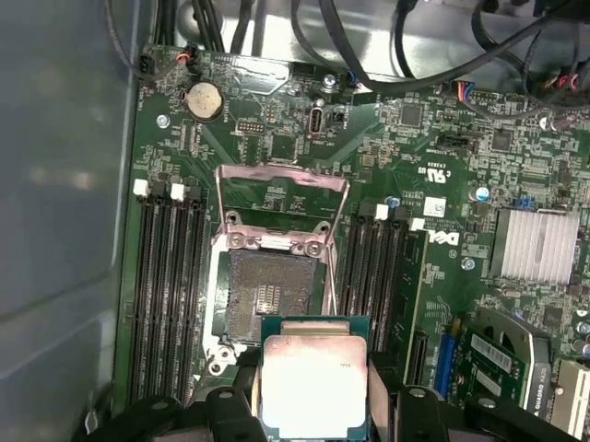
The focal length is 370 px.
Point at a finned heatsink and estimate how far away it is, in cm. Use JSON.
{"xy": [536, 241], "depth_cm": 22.0}
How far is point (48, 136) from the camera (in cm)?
14.4
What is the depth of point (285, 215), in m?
0.23
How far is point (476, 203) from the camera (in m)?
0.23
